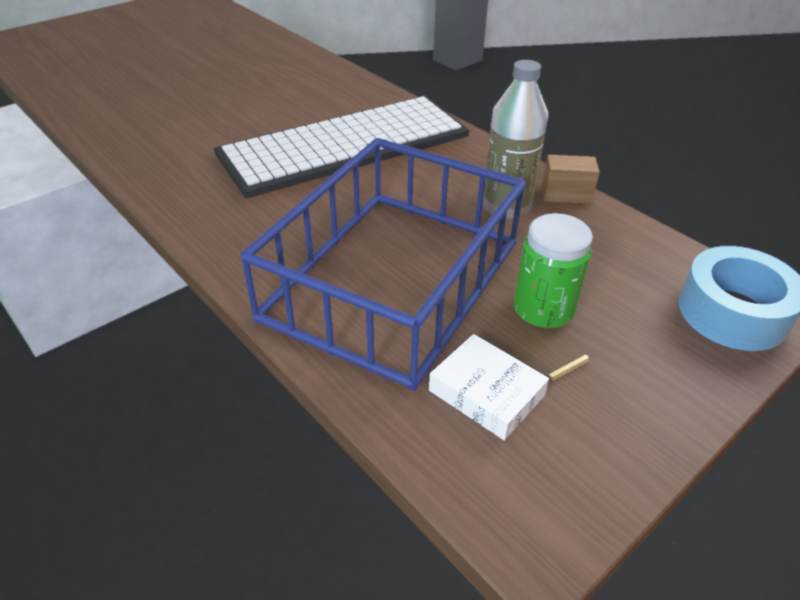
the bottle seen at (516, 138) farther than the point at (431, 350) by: 11.0 centimetres
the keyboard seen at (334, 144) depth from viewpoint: 95.3 centimetres
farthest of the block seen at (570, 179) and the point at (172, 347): The point at (172, 347)
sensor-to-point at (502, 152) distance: 79.4 centimetres
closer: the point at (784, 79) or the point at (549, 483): The point at (549, 483)
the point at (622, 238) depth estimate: 82.4 centimetres
